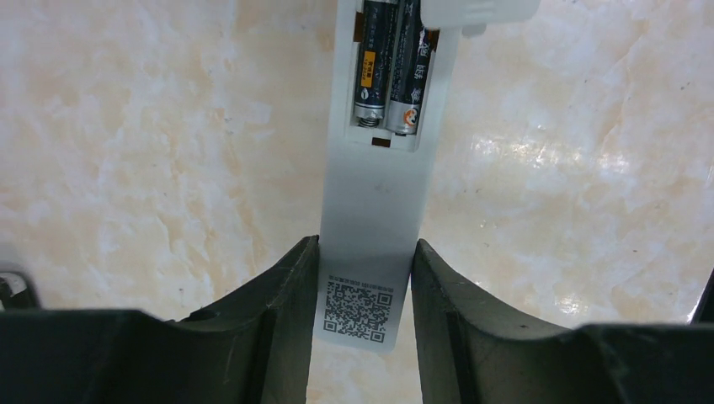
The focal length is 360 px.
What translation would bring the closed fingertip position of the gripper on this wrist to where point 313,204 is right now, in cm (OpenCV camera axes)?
(-2.9, -1.8, 6.4)

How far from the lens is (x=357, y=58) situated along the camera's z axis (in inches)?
4.29

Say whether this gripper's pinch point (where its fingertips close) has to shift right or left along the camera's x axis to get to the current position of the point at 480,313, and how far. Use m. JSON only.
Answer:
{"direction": "right", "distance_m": 0.025}

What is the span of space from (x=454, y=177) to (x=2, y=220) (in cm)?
32.2

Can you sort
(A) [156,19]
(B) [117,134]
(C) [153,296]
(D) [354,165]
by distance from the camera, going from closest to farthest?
(D) [354,165] → (A) [156,19] → (B) [117,134] → (C) [153,296]

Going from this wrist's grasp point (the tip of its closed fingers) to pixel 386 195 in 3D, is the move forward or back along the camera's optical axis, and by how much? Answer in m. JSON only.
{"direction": "back", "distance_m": 0.027}

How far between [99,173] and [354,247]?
0.205m

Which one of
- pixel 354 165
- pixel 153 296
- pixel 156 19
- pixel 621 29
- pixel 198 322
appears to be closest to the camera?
pixel 198 322

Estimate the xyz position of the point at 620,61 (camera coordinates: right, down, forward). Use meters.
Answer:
(0.119, -0.065, 0.166)

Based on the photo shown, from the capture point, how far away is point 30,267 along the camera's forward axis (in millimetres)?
271

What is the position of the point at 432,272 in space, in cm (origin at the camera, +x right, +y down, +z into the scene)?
(2.0, 2.0, 10.6)

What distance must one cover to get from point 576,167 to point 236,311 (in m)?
0.174

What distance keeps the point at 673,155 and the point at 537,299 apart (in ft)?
0.316

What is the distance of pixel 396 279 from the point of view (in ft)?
0.436

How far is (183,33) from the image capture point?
20.4 centimetres

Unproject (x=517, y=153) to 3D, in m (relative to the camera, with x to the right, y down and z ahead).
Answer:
(0.079, -0.025, 0.185)

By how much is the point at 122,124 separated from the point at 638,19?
284 millimetres

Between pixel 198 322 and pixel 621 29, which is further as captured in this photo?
pixel 621 29

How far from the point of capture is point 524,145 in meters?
0.183

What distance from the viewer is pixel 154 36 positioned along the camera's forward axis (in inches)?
8.18

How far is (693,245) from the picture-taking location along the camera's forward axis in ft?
0.586

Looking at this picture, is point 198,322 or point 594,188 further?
point 594,188

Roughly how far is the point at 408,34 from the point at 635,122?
135 millimetres

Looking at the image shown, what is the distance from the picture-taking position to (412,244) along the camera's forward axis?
12.7 cm

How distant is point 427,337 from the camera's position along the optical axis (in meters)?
0.096

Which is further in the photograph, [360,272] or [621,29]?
[621,29]

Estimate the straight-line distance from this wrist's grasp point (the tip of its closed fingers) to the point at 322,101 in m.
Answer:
0.091
